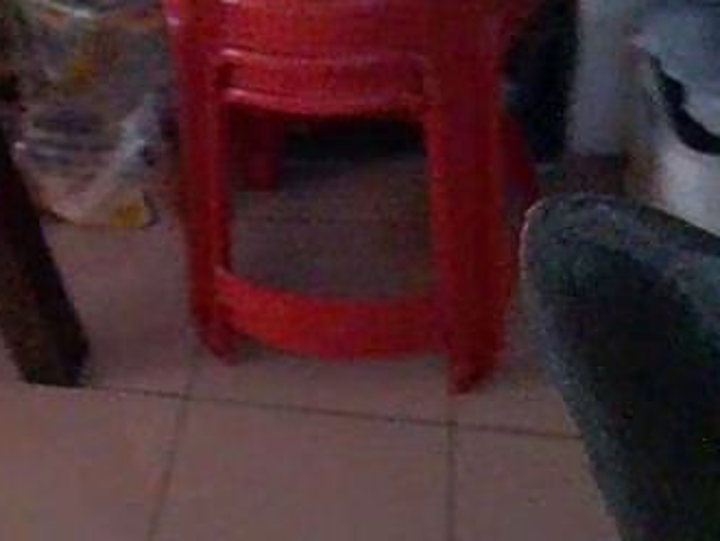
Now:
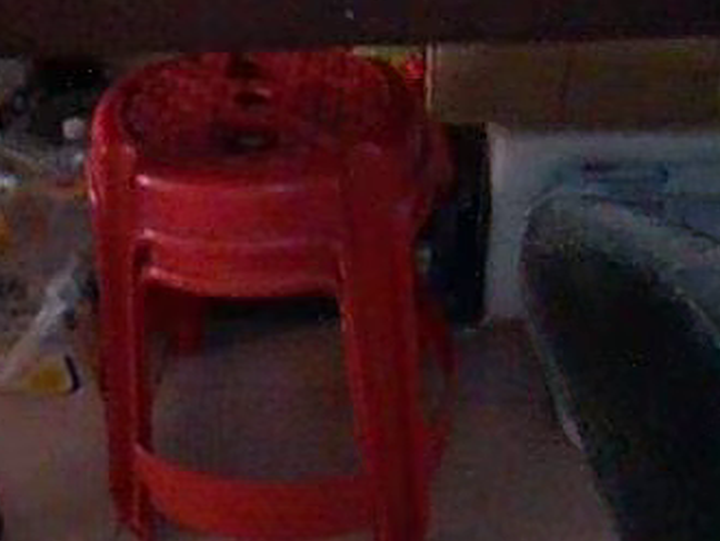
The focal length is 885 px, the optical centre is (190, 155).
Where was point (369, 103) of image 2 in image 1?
out of view
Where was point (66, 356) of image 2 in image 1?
[144, 192]
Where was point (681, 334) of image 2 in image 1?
on the gripper
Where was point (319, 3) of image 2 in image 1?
out of view
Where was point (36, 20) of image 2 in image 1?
out of view
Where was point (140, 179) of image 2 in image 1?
out of view
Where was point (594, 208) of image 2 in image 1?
on the gripper
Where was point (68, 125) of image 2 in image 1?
out of view
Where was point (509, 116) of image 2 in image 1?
out of view
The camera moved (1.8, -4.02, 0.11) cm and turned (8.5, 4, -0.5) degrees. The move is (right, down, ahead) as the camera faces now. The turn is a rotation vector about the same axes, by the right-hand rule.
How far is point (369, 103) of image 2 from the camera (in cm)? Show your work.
In image 1: out of view, so can't triangulate
Depth by eye ≈ 78.2 cm
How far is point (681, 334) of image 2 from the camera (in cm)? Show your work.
In image 1: it moves with the camera, so can't triangulate
Depth by eye ≈ 7.3 cm
